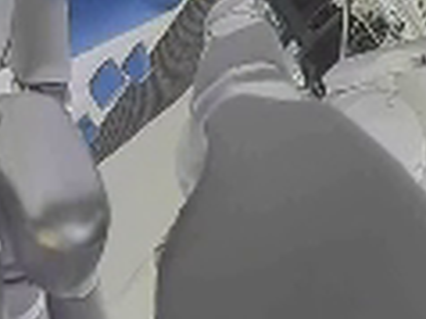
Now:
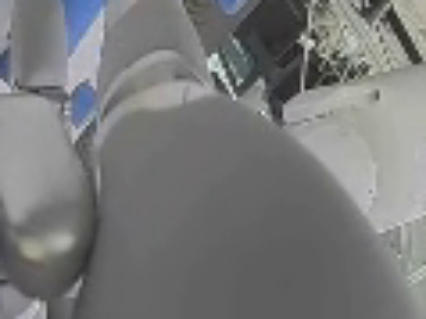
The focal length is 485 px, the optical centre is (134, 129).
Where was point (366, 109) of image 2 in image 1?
[413, 75]
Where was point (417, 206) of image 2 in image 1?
out of view
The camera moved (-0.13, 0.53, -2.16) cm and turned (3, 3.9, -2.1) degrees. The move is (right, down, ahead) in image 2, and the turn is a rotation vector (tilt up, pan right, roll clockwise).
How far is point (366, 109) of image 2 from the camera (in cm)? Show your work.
Same point in image 1: (413, 75)
Lens distortion: too large to triangulate
Depth by eye ≈ 37.4 cm
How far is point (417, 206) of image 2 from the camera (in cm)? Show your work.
Same point in image 1: out of view, so can't triangulate
Depth by eye ≈ 37.3 cm
